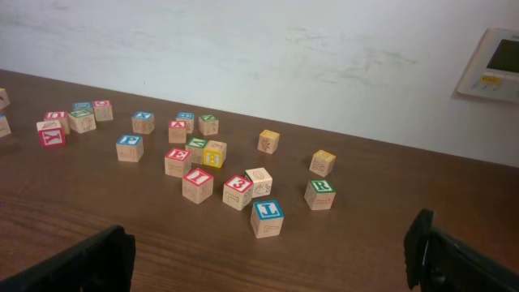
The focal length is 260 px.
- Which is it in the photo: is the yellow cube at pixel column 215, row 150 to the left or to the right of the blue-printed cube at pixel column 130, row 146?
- Right
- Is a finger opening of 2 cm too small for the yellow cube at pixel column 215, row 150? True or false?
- True
